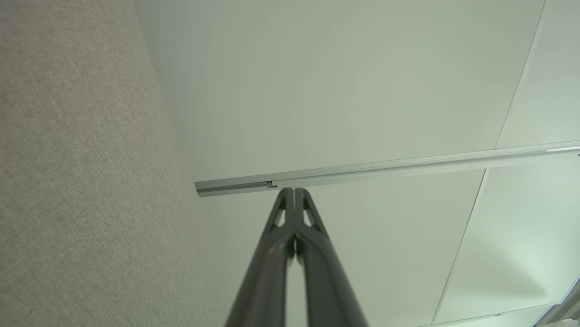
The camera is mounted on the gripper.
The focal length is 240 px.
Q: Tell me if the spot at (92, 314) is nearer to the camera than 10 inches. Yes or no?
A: Yes
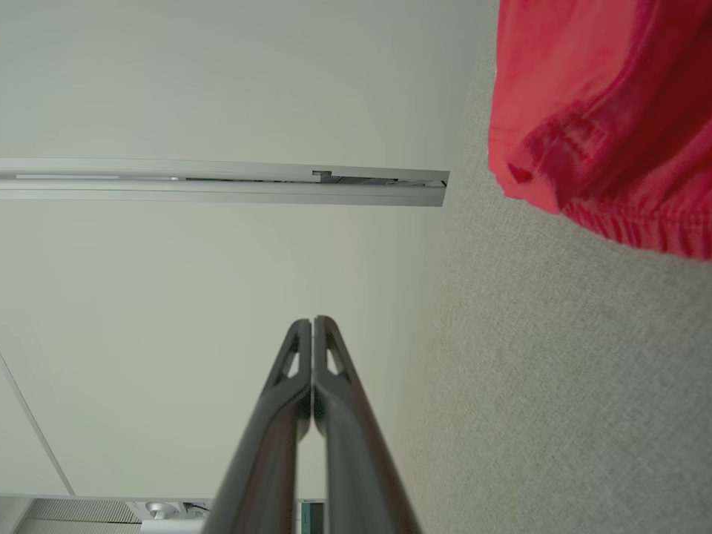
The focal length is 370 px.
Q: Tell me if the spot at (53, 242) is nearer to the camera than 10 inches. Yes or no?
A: No
